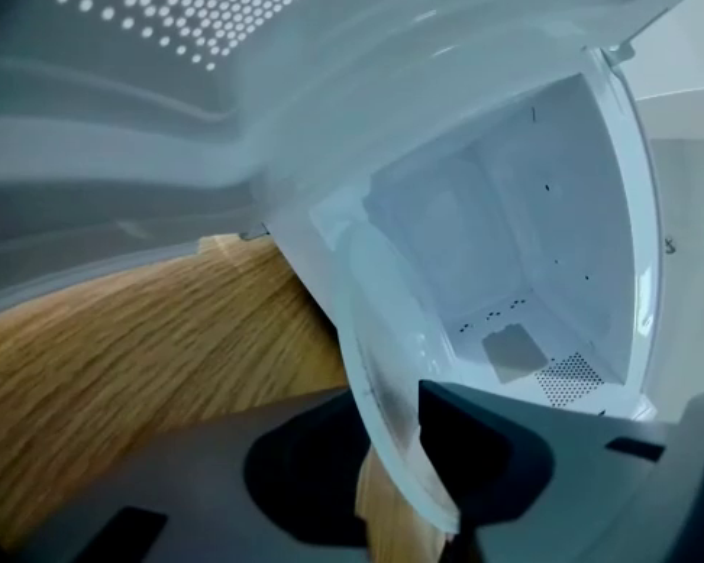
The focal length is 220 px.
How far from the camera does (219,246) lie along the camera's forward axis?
0.372 ft

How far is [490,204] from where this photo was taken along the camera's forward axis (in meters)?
0.28

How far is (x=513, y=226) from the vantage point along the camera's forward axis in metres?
0.28

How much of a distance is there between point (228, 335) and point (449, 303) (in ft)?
1.17

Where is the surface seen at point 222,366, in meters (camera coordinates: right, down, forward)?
(-0.057, 0.037, 0.088)

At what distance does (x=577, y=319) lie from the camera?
0.18 metres

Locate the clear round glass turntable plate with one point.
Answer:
(368, 324)

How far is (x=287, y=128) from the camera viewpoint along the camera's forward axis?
62 millimetres

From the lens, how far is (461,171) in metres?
0.28

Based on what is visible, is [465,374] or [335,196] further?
[465,374]

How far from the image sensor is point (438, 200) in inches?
12.12

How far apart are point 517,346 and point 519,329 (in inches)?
1.37

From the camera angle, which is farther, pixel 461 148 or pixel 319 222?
pixel 461 148

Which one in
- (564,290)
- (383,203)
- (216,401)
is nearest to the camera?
(216,401)

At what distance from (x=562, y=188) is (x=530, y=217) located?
9.7 centimetres

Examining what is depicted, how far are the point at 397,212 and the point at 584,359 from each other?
329 millimetres

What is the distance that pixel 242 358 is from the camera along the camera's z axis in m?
0.10

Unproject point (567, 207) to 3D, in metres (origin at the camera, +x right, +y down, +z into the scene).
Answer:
(0.207, -0.073, 0.146)
